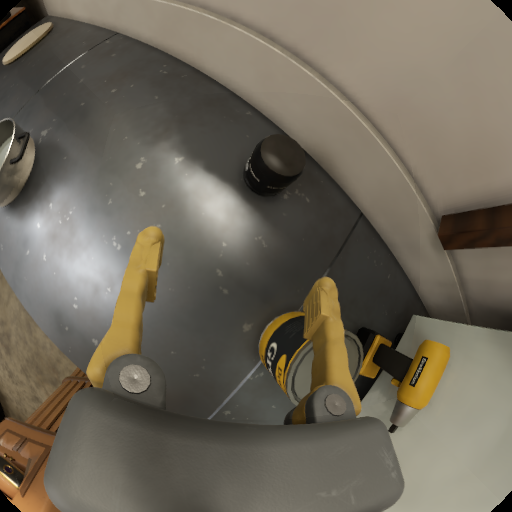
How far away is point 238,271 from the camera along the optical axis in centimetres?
32.4

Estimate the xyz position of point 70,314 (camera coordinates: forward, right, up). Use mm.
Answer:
(241, -307, -97)

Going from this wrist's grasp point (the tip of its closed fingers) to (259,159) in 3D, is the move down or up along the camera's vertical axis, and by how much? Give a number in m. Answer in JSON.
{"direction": "up", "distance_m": 0.138}

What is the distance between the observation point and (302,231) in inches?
14.05

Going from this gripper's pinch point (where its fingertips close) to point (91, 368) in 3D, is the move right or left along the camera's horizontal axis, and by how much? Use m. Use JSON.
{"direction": "left", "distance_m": 0.037}

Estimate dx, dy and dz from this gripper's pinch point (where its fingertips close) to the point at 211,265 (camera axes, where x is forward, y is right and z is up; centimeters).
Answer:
(17.7, -5.7, -0.5)

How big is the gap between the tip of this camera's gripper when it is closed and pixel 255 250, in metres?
0.198

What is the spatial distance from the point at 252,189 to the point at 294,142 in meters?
0.102

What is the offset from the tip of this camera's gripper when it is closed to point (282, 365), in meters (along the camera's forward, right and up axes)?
(0.100, 0.044, -0.127)

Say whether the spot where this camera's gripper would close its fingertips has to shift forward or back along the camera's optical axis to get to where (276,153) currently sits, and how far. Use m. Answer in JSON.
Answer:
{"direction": "forward", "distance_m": 0.121}

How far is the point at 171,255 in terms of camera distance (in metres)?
0.296

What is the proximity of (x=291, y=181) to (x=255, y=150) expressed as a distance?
0.220ft

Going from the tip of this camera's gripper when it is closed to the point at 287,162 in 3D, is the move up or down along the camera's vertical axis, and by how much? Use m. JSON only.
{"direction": "up", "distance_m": 0.135}

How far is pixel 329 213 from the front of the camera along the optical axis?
37.5cm

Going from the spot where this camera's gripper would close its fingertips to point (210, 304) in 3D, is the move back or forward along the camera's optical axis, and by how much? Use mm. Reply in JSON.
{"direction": "forward", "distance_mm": 175}

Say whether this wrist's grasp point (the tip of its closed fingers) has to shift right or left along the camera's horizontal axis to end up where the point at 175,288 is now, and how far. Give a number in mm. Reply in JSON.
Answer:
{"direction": "left", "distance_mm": 110}

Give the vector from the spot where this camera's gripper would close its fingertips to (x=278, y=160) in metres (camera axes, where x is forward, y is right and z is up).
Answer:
(0.121, 0.040, 0.136)

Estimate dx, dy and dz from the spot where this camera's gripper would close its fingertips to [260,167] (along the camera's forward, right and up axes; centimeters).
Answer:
(12.7, 1.7, 12.8)

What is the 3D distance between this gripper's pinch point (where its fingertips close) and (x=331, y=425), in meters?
0.106
